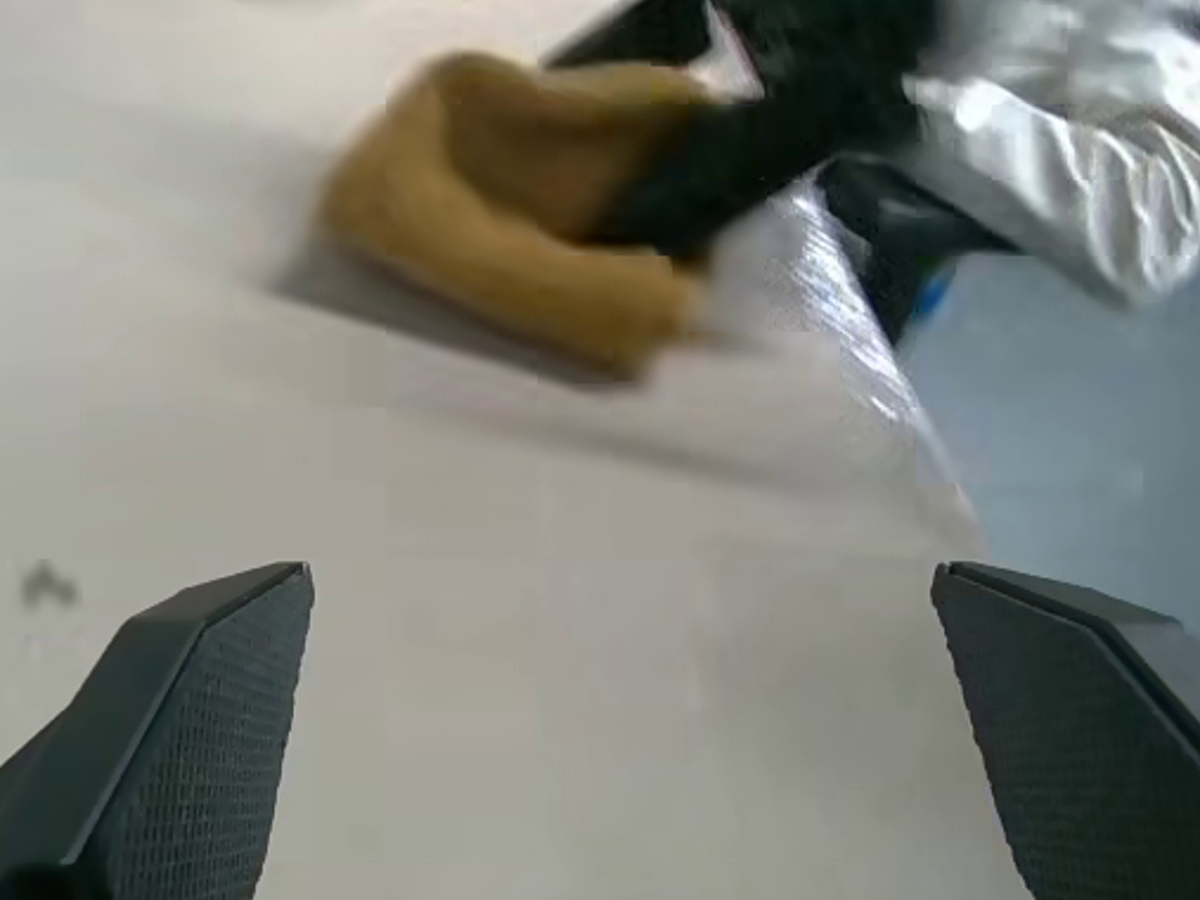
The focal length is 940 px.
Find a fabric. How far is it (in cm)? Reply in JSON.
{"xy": [493, 164], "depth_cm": 20.1}
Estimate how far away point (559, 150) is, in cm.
20.2
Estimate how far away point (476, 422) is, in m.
0.184
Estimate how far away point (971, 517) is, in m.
0.204
